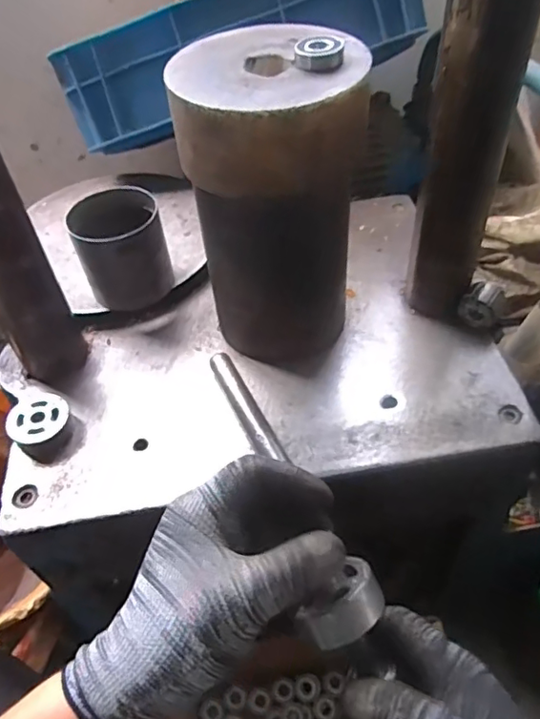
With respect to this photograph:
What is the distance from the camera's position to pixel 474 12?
381 mm

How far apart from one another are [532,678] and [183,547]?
0.652m

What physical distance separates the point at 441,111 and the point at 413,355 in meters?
0.217

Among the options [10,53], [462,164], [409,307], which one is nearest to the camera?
[462,164]

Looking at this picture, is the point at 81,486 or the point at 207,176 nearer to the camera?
the point at 207,176

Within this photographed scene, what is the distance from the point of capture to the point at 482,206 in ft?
1.646

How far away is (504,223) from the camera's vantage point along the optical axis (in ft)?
2.372

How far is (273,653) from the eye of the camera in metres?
0.751

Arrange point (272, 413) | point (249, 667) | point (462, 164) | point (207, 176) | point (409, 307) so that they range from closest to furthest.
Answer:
1. point (207, 176)
2. point (462, 164)
3. point (272, 413)
4. point (409, 307)
5. point (249, 667)

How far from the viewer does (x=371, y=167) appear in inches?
33.71

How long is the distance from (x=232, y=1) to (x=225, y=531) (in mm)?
592

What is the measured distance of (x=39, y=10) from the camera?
2.780 ft

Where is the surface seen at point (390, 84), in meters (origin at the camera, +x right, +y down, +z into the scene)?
(0.173, -0.394, 0.820)

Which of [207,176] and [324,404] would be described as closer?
[207,176]

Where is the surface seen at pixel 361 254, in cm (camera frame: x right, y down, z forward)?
(10.4, -12.0, 65.2)

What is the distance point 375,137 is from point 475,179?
411 millimetres

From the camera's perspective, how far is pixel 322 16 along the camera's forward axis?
0.640m

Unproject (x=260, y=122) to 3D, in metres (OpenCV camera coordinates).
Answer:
(-0.006, -0.153, 0.369)

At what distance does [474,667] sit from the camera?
313mm

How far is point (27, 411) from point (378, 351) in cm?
32.8

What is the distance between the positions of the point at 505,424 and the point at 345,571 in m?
0.233

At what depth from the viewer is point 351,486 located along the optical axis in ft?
1.592
